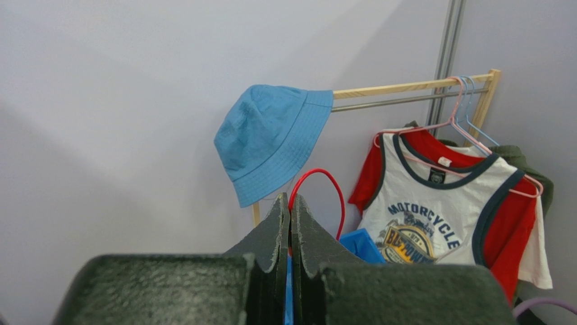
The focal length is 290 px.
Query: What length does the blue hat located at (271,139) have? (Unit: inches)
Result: 8.6 in
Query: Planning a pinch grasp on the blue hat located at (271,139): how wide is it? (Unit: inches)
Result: 6.1 in
